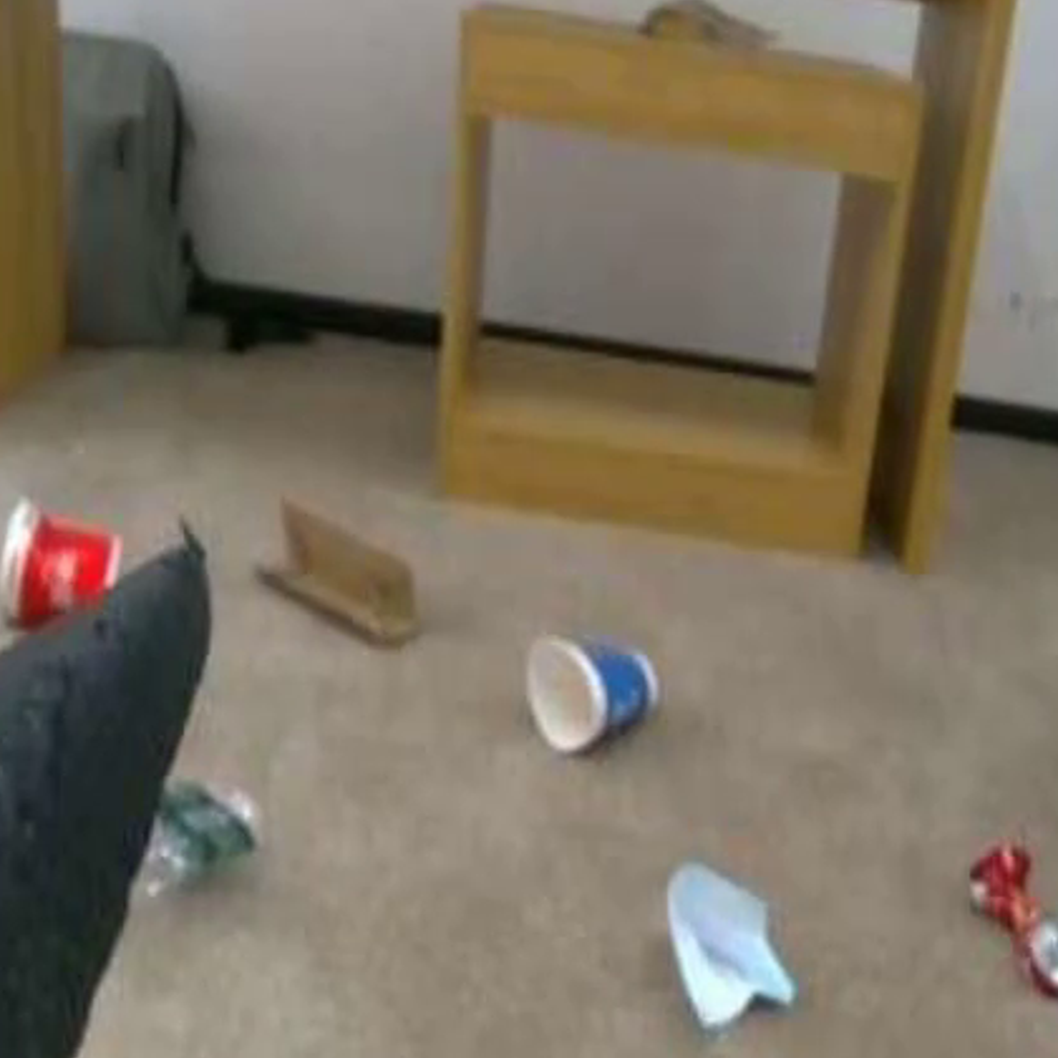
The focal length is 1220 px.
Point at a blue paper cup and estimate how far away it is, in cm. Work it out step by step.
Pixel: (585, 686)
Opposite edges: (527, 696), (658, 696)
Apparent size = 658 − 527 = 131 px
Real size ≈ 13.1 cm
Distance from the camera = focal length × real size / apparent size = 1220 × 13.1 / 131 = 122.0 cm
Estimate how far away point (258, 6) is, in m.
2.06
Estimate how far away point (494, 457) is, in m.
1.62
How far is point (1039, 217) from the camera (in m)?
2.13
